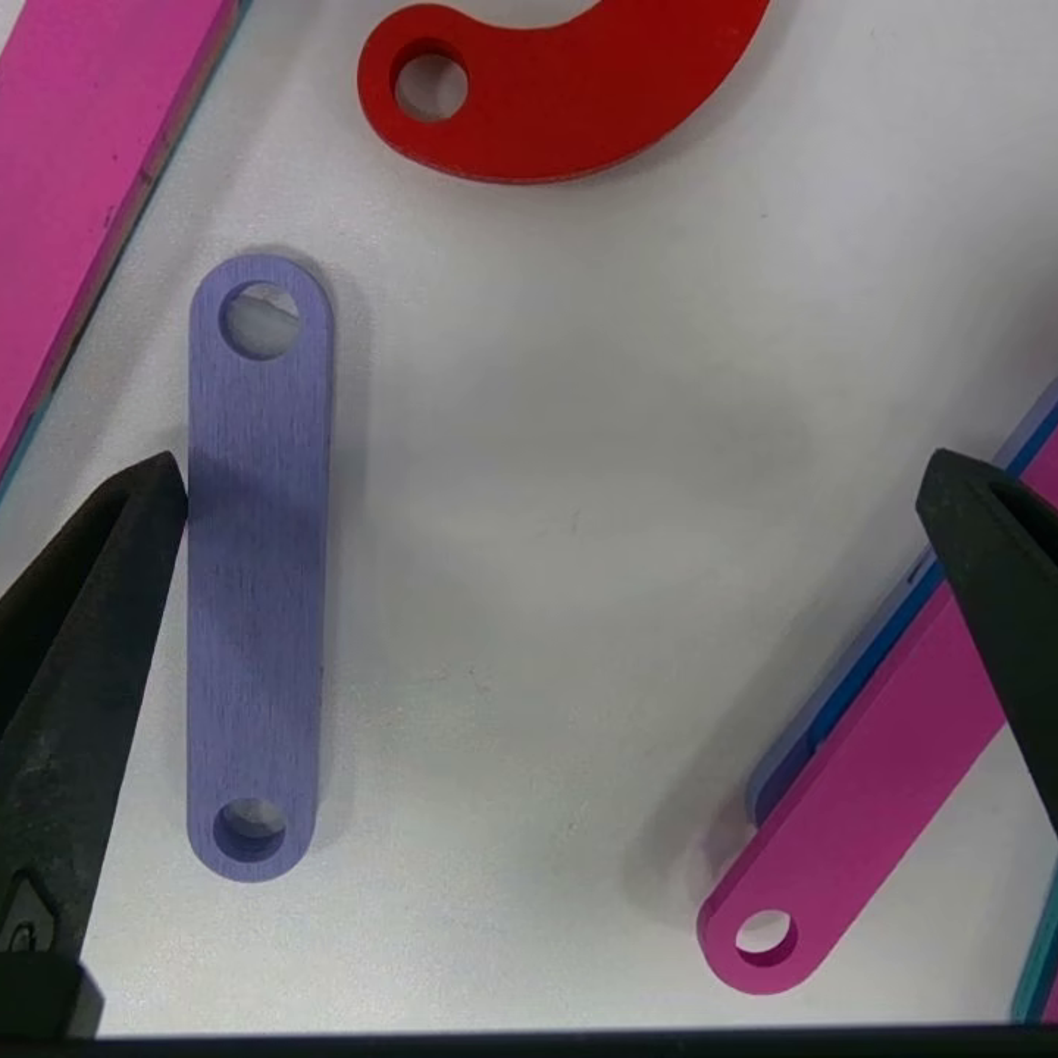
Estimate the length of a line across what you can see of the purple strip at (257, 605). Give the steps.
True size: about 8.8 cm
Edges: (253, 882), (263, 253)
Size in pixels = sqrt((263 - 253)^2 + (882 - 253)^2) = 629 px
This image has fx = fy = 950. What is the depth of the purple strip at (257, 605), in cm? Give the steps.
Depth = focal length * true size / size in pixels = 950 * 8.8 / 629 = 13.3 cm
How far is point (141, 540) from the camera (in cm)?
10.4
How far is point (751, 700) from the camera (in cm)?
14.6
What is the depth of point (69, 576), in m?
0.096
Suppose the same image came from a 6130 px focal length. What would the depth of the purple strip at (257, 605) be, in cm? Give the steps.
Depth = focal length * true size / size in pixels = 6130 * 8.8 / 629 = 85.8 cm
